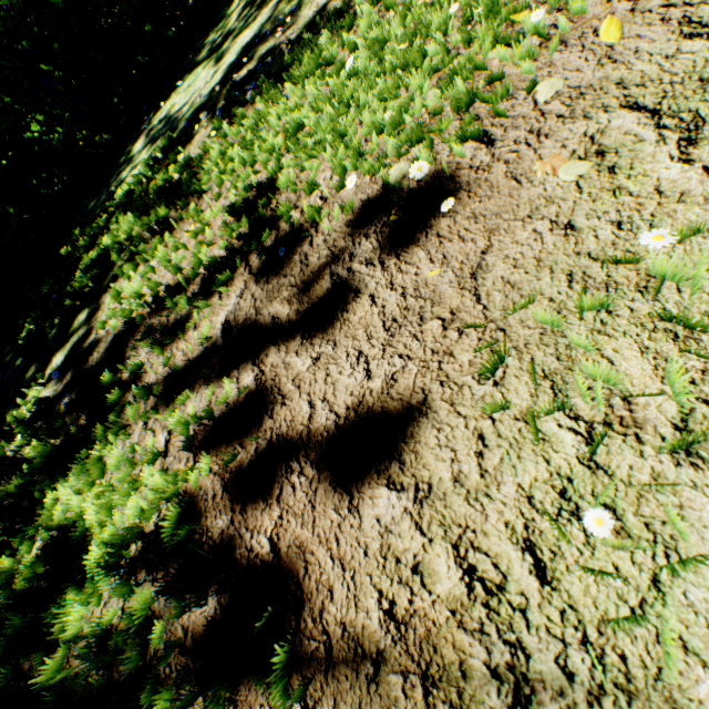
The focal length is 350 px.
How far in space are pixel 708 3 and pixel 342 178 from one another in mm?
1456

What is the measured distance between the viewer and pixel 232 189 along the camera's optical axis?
2684mm

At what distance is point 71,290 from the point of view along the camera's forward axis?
375 cm

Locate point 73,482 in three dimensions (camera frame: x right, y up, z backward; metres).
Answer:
(-1.70, -0.78, -2.15)

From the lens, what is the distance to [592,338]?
1002 mm

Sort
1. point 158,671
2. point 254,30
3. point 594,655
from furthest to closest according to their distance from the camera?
point 254,30
point 158,671
point 594,655

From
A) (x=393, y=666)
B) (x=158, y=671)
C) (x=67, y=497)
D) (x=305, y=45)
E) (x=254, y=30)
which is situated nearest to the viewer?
(x=393, y=666)

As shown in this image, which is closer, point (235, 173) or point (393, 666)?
point (393, 666)

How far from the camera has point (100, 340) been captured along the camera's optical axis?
2.89 metres

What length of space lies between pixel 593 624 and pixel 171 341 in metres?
2.41

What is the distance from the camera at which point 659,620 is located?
2.31 ft

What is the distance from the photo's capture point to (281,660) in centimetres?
114

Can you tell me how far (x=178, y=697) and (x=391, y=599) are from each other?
88cm

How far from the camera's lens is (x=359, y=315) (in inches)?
61.9

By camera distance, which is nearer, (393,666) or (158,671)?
(393,666)

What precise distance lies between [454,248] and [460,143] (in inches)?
19.7

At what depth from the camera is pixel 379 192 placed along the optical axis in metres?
1.78

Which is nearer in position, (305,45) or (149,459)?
(149,459)

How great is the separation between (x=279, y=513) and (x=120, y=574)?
2.81 ft

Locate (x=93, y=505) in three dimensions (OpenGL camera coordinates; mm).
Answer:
(-1382, -801, -1878)

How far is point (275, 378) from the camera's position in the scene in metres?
1.72

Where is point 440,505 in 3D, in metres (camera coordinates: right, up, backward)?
(0.26, -0.46, -1.08)

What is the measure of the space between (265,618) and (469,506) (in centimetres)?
78
